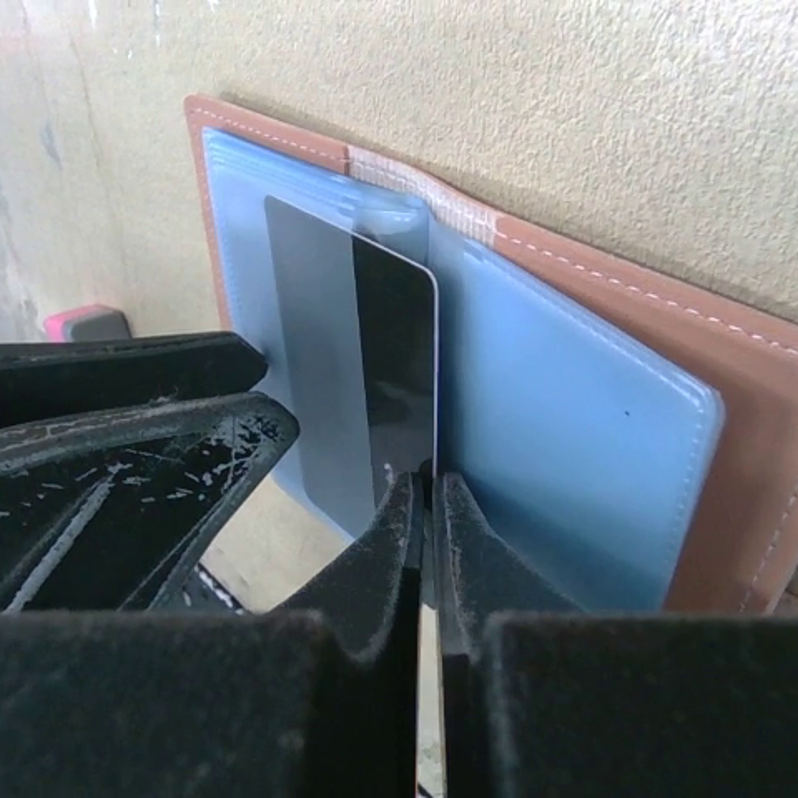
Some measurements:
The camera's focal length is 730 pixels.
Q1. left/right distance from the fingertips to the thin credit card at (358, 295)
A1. Left 1.4 centimetres

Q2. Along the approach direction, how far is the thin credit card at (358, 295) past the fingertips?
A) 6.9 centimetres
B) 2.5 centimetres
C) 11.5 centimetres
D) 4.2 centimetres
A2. B) 2.5 centimetres

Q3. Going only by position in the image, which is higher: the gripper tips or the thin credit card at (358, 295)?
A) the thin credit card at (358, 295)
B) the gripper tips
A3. A) the thin credit card at (358, 295)

